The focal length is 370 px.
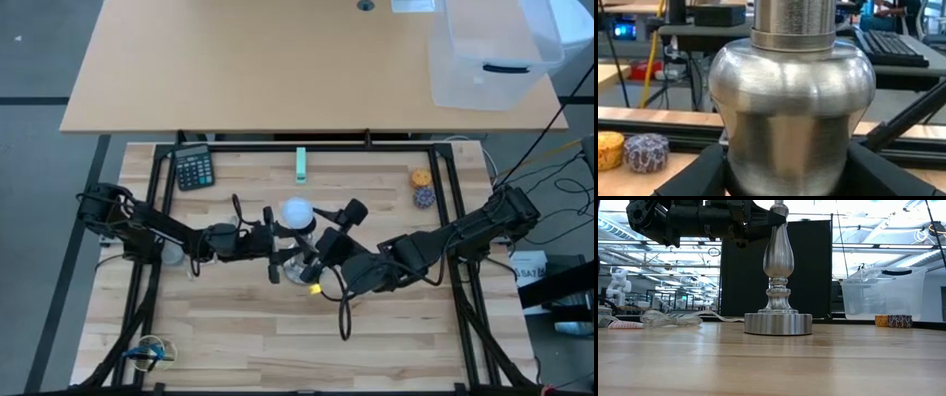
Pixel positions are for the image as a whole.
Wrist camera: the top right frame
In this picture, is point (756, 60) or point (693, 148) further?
point (693, 148)

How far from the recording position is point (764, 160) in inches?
3.44

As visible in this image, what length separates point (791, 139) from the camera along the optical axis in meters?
0.084

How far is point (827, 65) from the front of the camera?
84 mm

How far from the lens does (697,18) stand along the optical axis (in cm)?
101.0

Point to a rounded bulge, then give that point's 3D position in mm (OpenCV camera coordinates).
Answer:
(760, 164), at (-3, 16, 88)

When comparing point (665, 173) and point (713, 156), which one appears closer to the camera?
point (713, 156)

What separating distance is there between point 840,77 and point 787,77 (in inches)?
0.47

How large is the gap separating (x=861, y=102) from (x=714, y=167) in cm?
3.7

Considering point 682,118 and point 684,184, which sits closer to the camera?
point 684,184

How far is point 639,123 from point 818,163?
62.6 cm

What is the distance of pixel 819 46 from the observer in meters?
0.085

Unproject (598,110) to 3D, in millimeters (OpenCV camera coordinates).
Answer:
(-359, 26, 745)

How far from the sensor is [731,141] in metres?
0.092

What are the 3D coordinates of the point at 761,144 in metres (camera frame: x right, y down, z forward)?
(-0.003, 0.011, 0.086)

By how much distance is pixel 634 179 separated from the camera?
48.3 cm

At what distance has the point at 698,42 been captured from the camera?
3.210ft
